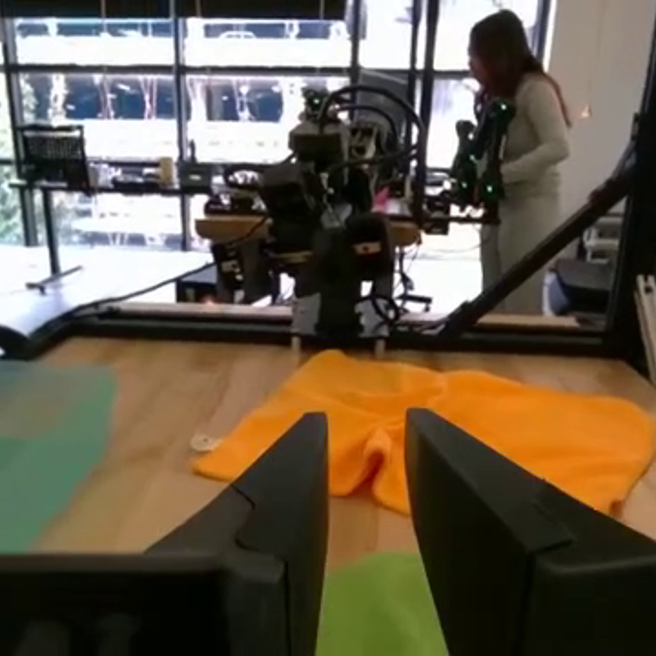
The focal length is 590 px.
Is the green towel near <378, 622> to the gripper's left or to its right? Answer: right
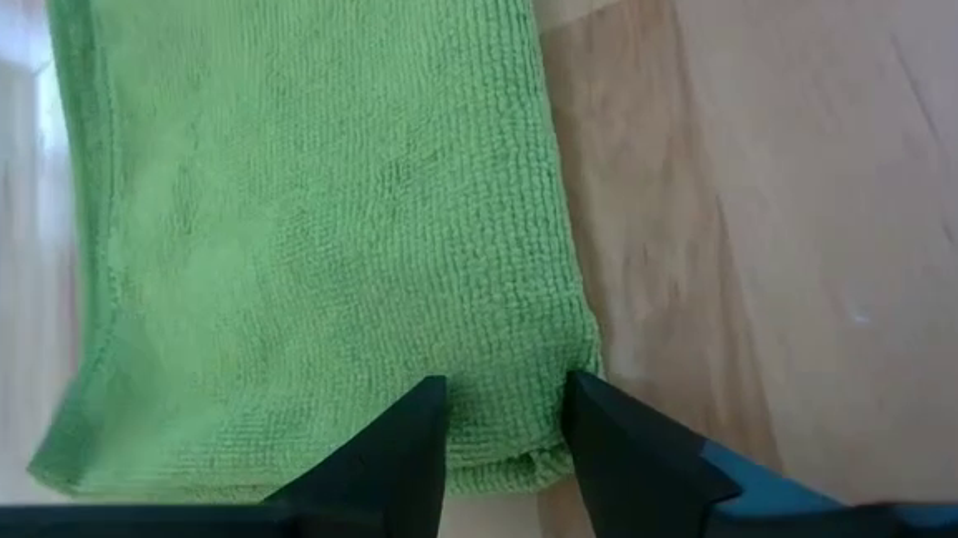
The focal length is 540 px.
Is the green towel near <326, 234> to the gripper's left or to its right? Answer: left
